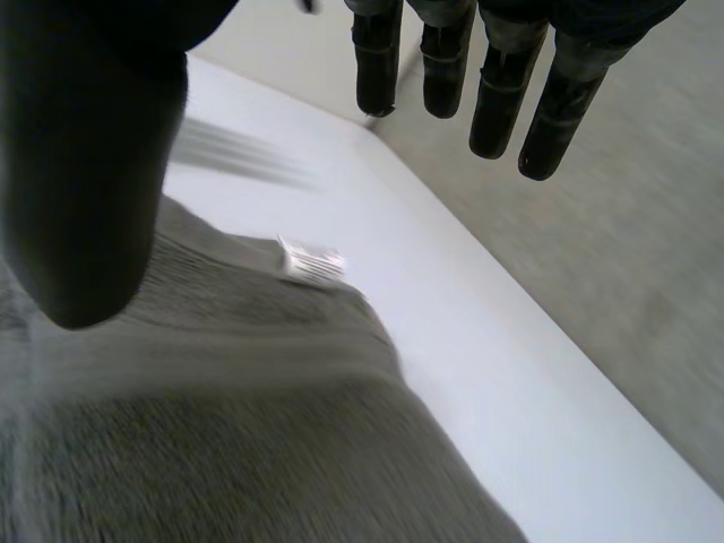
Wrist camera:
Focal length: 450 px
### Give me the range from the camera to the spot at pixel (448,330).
Roughly 46.1 centimetres from the viewpoint.

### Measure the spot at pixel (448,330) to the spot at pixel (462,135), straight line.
Estimated: 43.1 centimetres.

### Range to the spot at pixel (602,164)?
It's roughly 61.0 centimetres from the lens.

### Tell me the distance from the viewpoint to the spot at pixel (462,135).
Roughly 76.5 centimetres from the viewpoint.

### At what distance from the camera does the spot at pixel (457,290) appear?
Somewhere near 54.3 centimetres.

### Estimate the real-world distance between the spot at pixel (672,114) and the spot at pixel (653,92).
That's roughly 4.1 centimetres.

